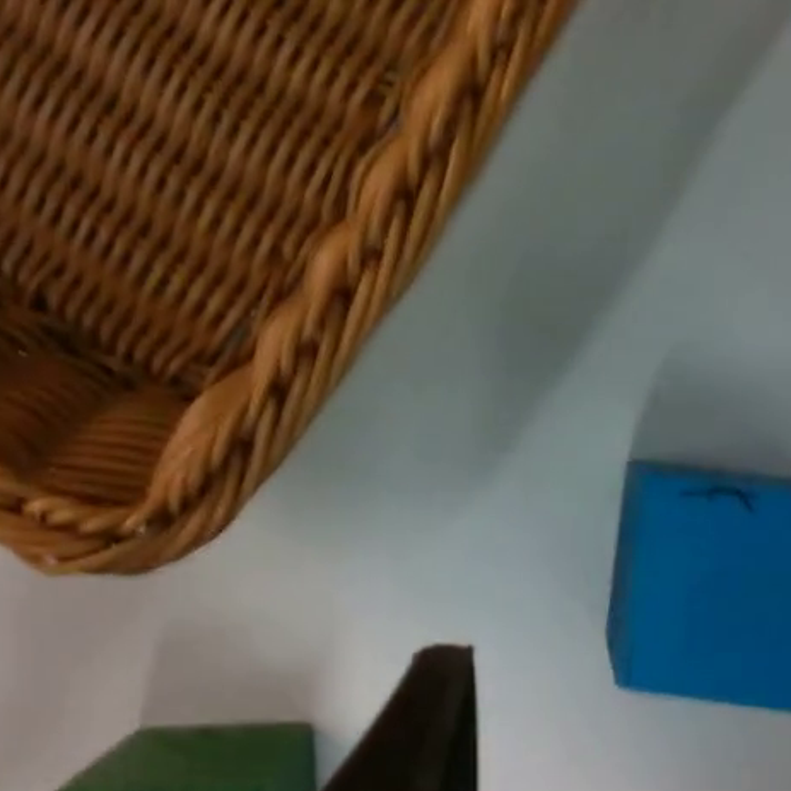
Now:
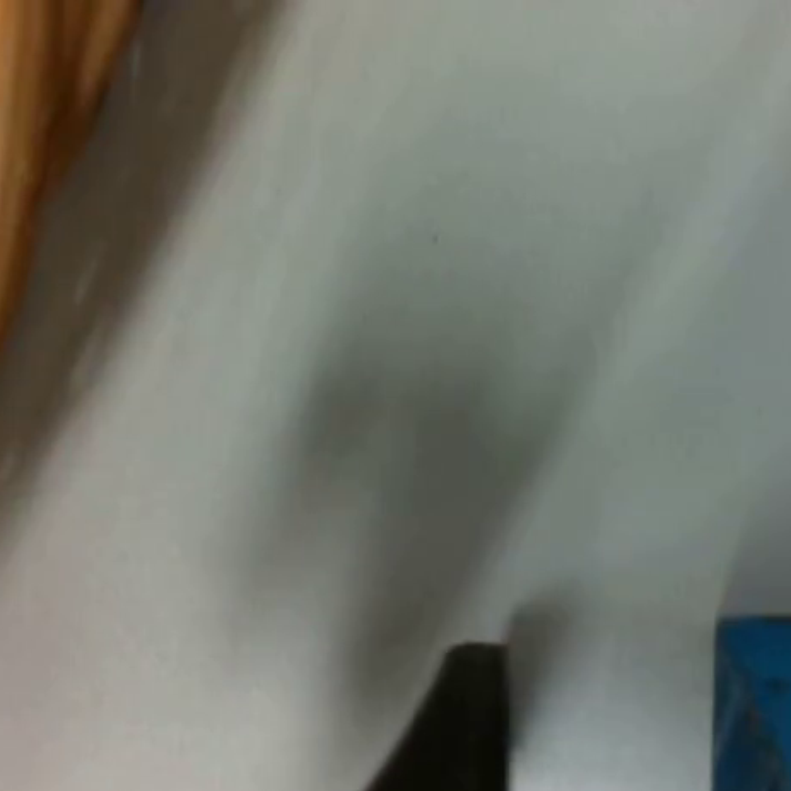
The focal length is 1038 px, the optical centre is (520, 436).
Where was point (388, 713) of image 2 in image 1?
[476, 486]
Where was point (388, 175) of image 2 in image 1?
[509, 248]
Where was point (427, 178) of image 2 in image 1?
[525, 251]
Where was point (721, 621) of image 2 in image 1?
[631, 458]
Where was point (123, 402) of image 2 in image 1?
[381, 331]
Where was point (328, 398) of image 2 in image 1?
[470, 340]
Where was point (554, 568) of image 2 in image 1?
[559, 426]
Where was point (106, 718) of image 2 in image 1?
[348, 474]
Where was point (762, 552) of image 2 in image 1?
[651, 429]
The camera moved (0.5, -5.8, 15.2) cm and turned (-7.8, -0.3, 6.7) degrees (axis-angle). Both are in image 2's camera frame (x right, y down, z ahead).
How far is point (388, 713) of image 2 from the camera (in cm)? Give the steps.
In image 1: (476, 486)
Lens distortion: small
Corrected for the turn = (476, 486) rotated by (7.8, 0.3, -6.7) degrees = (479, 349)
Disparity in y = 349 - 713 = -364 px
Pixels from centre = 349 - 436 = -87 px
Depth = (focal length * move down - pixels from centre * move ahead) / disparity = (1038 * (-5.8) - (-87) * 15.2) / (-364) = (-6020.4 - (-1322.4)) / (-364) = -4698 / (-364) = 12.9 cm
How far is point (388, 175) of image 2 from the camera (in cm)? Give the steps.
In image 1: (509, 248)
Lens distortion: small
Corrected for the turn = (509, 248) rotated by (7.8, 0.3, -6.7) degrees = (483, 100)
Disparity in x = 483 - 388 = 95 px
Pixels from centre = 483 - 520 = -37 px
Depth = (focal length * move right - pixels from centre * move ahead) / disparity = (1038 * 0.5 - (-37) * 15.2) / 95 = (519 - (-562.4)) / 95 = 1081.4 / 95 = 11.4 cm
